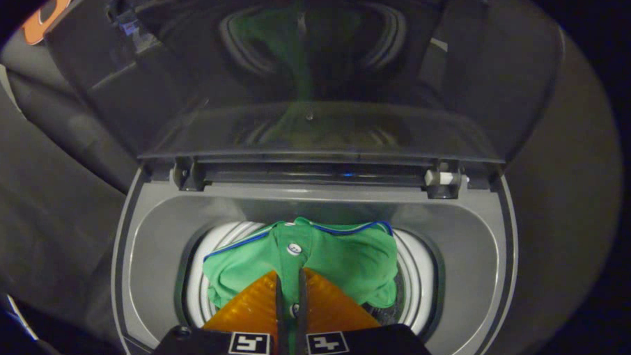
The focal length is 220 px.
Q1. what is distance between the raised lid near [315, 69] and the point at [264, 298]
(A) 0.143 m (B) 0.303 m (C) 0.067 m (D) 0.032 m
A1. A

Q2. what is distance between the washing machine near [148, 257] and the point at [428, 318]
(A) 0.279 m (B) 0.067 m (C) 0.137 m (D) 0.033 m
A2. A

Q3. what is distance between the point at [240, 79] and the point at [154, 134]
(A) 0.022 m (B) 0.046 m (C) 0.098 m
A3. C

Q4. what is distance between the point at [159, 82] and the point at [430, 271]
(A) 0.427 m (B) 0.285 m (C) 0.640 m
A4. B

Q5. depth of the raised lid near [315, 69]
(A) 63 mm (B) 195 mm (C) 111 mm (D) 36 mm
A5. C

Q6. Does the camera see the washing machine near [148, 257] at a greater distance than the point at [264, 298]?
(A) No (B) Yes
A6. B

